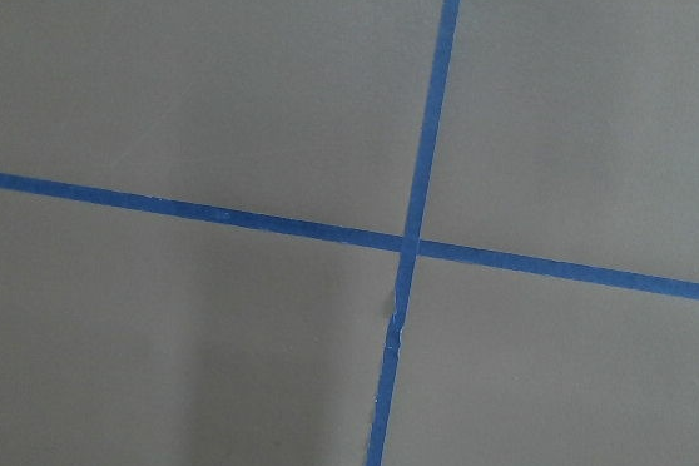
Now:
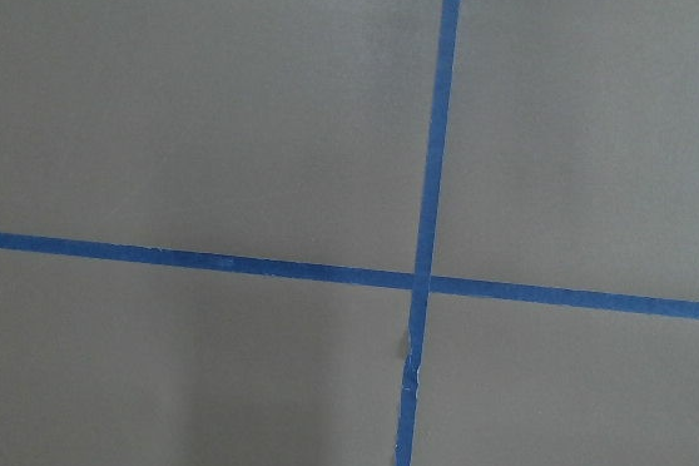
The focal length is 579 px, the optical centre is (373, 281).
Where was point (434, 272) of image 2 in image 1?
[422, 236]
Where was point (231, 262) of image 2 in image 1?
[227, 215]
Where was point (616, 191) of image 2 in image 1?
[607, 166]
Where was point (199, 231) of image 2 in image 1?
[198, 183]
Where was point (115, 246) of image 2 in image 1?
[117, 193]
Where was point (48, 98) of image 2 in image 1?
[59, 45]
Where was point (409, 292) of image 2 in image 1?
[397, 254]
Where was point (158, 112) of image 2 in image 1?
[164, 64]
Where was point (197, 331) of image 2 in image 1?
[191, 279]
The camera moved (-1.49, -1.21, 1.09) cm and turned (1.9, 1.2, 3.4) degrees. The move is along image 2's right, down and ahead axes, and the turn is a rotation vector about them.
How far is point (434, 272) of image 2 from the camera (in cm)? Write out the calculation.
In image 1: (422, 236)
Lens distortion: small
Corrected for the turn = (422, 236) rotated by (-1.9, -1.2, -3.4) degrees = (408, 253)
Shift in x = 408 - 434 = -26 px
Pixels from centre = 408 - 373 = 35 px
Depth = (focal length * move right - pixels from centre * move ahead) / shift = (579 * (-1.49) - 35 * 1.09) / (-26) = (-862.71 - 38.15) / (-26) = -900.86 / (-26) = 34.6 cm
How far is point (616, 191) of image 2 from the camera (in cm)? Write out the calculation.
In image 1: (607, 166)
Lens distortion: small
Corrected for the turn = (607, 166) rotated by (-1.9, -1.2, -3.4) degrees = (585, 174)
Shift in x = 585 - 616 = -31 px
Pixels from centre = 585 - 373 = 212 px
Depth = (focal length * move right - pixels from centre * move ahead) / shift = (579 * (-1.49) - 212 * 1.09) / (-31) = (-862.71 - 231.08) / (-31) = -1093.79 / (-31) = 35.3 cm
